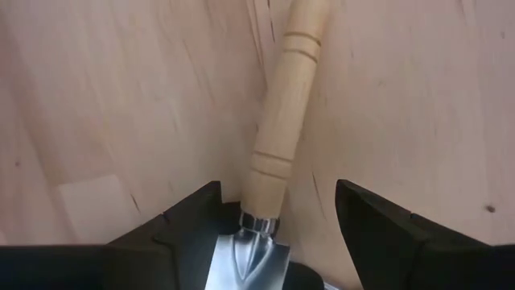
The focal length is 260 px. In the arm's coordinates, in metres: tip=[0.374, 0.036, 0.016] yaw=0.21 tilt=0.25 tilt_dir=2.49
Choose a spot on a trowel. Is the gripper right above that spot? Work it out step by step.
Trowel: at (278, 145)
Where the gripper would land: (280, 189)
Error right in the image ≈ -0.001 m
Error up in the image ≈ 0.019 m
Image right, in the arm's axes = (cos(yaw), sin(yaw)) = (cos(0.21), sin(0.21)) = (0.978, 0.208)
Image up, in the arm's axes = (-sin(yaw), cos(yaw)) = (-0.208, 0.978)
Move = error right × image right + error up × image up = -0.001 × (0.978, 0.208) + 0.019 × (-0.208, 0.978) = (-0.005, 0.018) m
Target = tip + move = (0.374, 0.036) + (-0.005, 0.018) = (0.369, 0.054) m
Length of the move = √((-0.005)² + 0.018²) = 0.019 m
Lined up (within 0.02 m)? 0.019 < 0.02, so yes
